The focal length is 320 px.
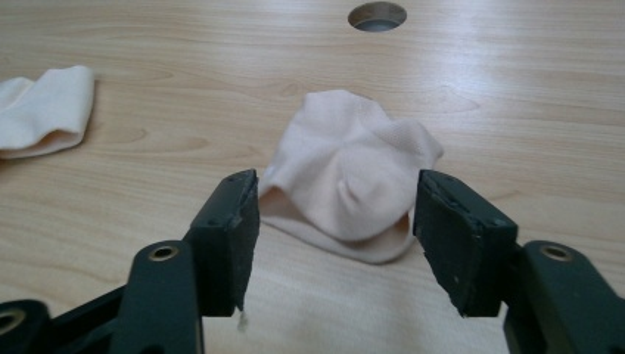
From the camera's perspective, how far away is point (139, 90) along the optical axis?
0.26 m

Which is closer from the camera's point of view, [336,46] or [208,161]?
[208,161]

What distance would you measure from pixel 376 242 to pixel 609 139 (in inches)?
5.61

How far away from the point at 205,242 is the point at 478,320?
0.12m

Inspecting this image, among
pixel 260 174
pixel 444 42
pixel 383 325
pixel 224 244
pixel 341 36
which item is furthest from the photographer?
pixel 341 36

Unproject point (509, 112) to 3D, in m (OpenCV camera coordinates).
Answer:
(0.119, -0.039, 0.193)

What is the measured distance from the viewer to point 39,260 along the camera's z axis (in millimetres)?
174

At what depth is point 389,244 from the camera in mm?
149

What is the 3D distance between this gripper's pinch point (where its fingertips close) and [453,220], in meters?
0.04

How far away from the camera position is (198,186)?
0.19 meters

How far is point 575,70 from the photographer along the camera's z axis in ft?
0.68

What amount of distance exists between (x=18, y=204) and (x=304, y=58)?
21.7 cm

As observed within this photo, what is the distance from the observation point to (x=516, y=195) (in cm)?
16.1

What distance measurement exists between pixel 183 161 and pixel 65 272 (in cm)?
8.5

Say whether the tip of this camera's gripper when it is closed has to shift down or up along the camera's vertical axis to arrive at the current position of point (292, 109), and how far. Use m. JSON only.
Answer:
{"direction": "up", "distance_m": 0.052}

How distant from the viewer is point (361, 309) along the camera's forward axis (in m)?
0.14

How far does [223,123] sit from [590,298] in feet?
0.68

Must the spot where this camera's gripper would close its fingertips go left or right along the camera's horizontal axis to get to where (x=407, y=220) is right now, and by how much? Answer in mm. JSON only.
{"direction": "right", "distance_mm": 36}

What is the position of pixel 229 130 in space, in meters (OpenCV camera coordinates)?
(-0.055, -0.031, 0.215)

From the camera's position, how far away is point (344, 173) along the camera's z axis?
0.488 ft

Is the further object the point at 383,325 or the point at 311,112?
the point at 311,112

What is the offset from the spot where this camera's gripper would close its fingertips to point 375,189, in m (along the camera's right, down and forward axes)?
(0.019, -0.001, 0.027)

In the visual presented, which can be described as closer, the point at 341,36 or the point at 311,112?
the point at 311,112

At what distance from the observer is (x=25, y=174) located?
21.5cm

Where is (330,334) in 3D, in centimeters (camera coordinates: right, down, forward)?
(0.8, 6.6, 13.5)

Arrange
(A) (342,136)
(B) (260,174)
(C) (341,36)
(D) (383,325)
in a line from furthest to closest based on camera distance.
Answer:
(C) (341,36) → (B) (260,174) → (A) (342,136) → (D) (383,325)

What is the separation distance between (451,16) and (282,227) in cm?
22.4
